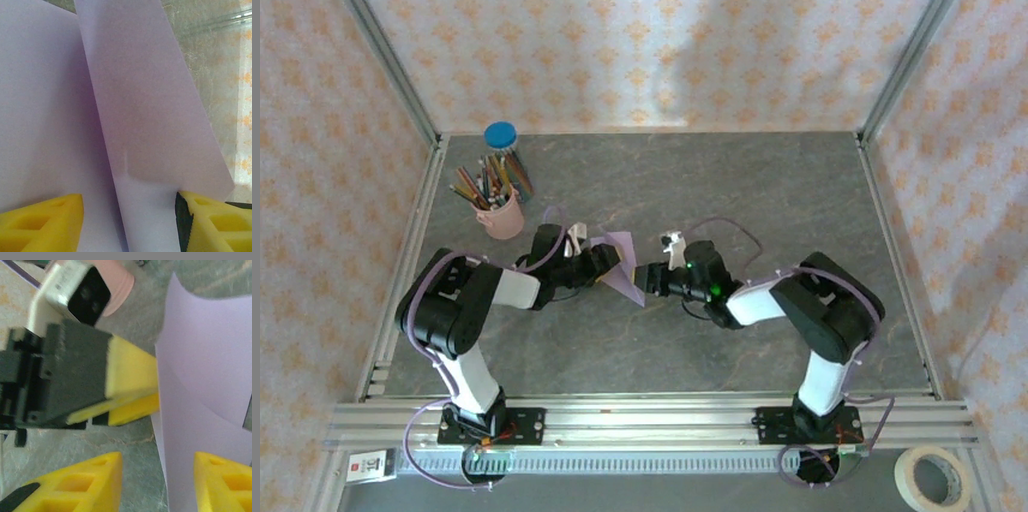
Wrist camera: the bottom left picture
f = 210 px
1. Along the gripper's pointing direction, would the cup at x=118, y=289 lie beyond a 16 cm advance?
Yes
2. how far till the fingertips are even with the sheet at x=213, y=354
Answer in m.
0.097 m
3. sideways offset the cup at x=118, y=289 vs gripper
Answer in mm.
Left 65 mm
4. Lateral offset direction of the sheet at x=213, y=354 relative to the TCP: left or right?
Right
